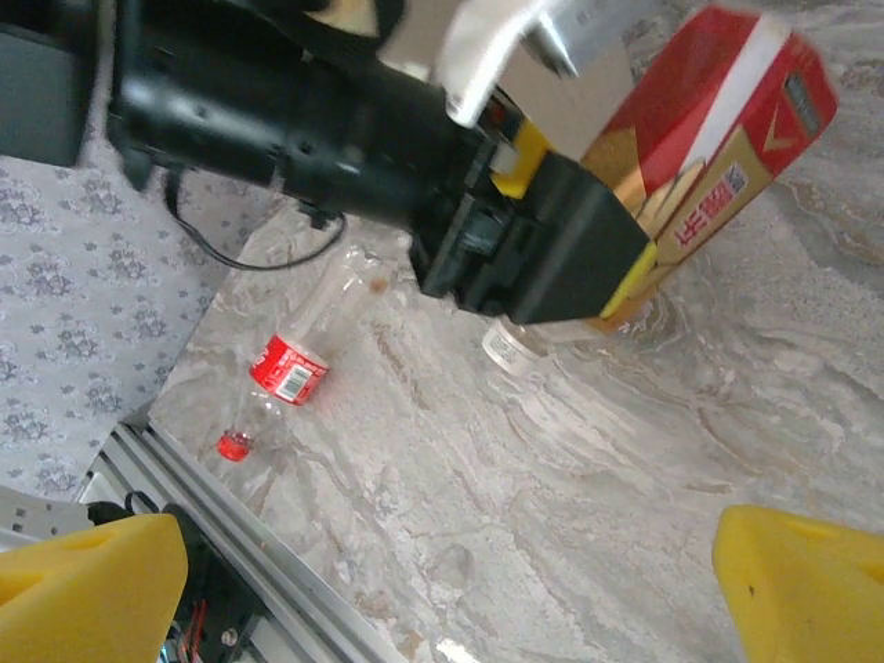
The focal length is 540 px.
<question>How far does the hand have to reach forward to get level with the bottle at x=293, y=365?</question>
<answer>approximately 14.6 inches</answer>
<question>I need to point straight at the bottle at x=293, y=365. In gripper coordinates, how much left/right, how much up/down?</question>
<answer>left 5.5 inches, then down 6.7 inches</answer>
